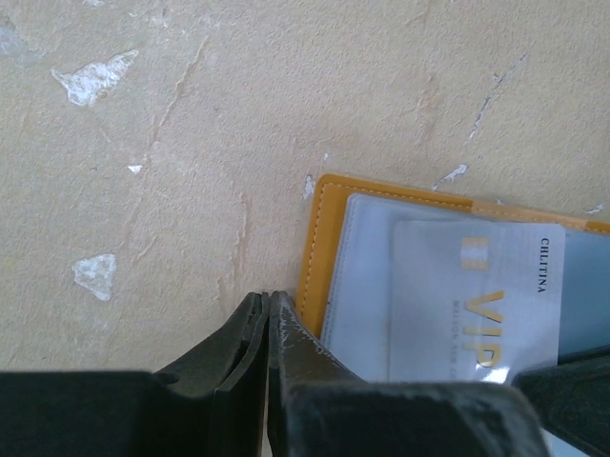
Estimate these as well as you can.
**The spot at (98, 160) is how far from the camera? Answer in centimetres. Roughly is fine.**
15 centimetres

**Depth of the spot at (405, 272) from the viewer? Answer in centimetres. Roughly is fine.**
14 centimetres

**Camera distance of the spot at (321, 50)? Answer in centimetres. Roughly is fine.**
15 centimetres

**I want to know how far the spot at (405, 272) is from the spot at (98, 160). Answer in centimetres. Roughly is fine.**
12 centimetres

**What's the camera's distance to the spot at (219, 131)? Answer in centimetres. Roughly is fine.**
15 centimetres

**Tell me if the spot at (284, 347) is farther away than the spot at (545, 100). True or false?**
false

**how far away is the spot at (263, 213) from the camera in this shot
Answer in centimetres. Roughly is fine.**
15 centimetres

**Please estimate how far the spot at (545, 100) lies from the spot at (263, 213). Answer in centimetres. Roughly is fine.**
11 centimetres

